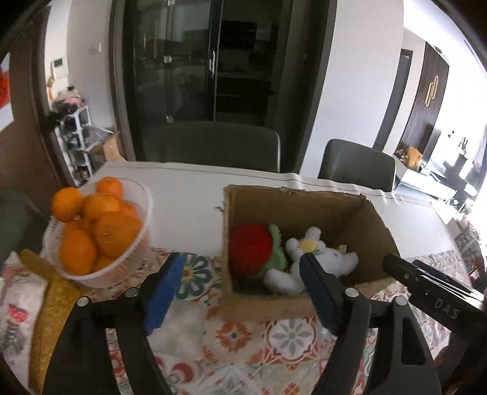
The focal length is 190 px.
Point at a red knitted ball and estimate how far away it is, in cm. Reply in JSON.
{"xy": [251, 242], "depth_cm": 26.1}
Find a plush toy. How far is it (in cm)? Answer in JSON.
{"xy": [338, 263], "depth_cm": 23.3}
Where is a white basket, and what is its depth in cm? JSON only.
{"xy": [112, 275], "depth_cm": 23.9}
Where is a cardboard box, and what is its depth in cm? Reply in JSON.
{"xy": [347, 218], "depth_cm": 29.7}
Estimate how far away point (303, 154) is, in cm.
140.5
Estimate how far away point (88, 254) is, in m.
0.20
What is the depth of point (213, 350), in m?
0.22
